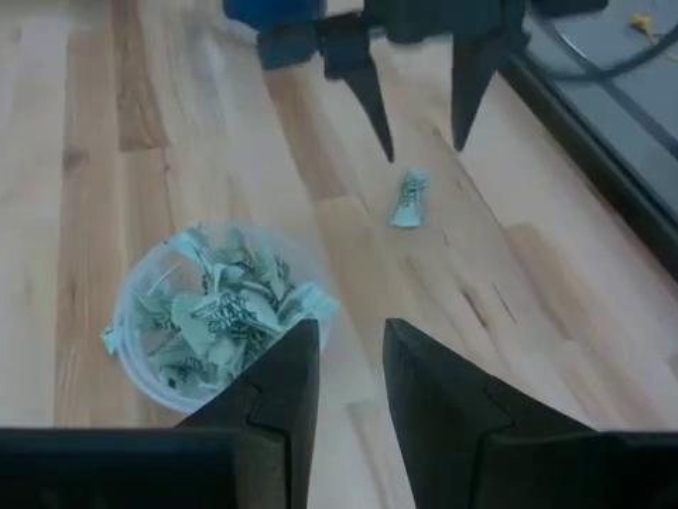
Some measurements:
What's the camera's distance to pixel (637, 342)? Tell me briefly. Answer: Somewhere near 0.299 meters.
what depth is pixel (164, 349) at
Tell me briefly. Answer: I'd estimate 0.220 meters.
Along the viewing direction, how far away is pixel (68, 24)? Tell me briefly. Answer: 0.445 meters or so.
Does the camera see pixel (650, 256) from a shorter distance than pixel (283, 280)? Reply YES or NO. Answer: NO
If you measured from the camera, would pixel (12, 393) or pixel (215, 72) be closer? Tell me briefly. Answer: Pixel (12, 393), by the look of it.
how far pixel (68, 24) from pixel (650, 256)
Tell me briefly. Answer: Just about 0.559 meters.
